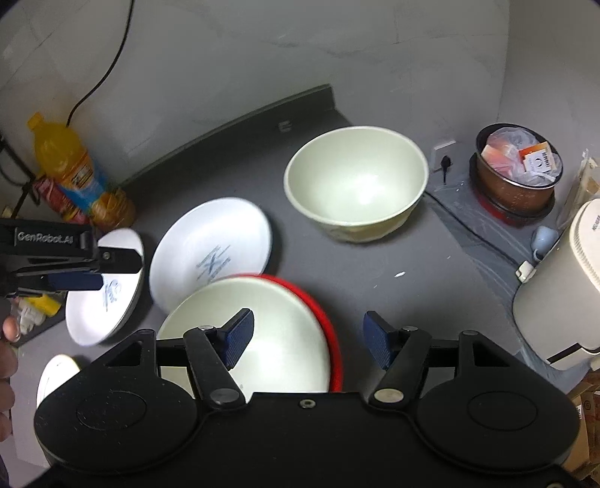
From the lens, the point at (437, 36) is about 15.8 in away.
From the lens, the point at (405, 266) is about 10.9 in away.
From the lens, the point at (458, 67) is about 18.5 in away.
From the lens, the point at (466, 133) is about 25.5 in away.
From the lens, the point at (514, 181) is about 16.8 in away.
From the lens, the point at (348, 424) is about 1.9 in away.
